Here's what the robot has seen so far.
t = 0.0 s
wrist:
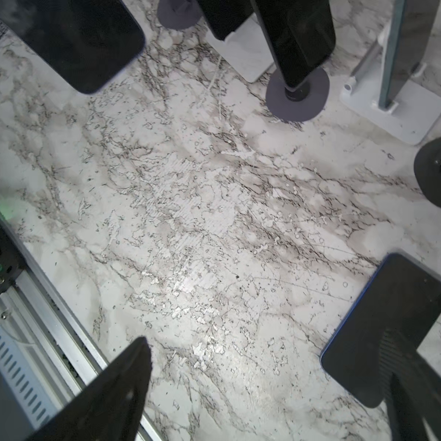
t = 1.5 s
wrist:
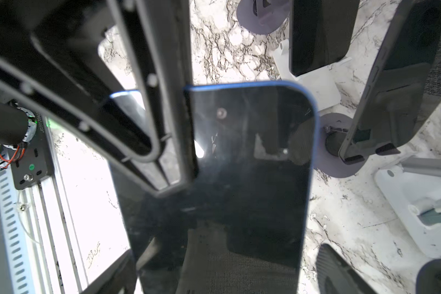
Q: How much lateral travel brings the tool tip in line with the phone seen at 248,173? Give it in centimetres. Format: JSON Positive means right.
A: {"right_cm": 1.1}
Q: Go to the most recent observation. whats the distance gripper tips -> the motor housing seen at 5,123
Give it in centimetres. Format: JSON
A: {"value_cm": 40.4}
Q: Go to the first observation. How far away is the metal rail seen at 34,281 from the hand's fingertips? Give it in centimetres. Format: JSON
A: {"value_cm": 42.0}
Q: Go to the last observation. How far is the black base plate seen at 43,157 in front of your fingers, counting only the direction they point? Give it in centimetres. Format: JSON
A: {"value_cm": 22.4}
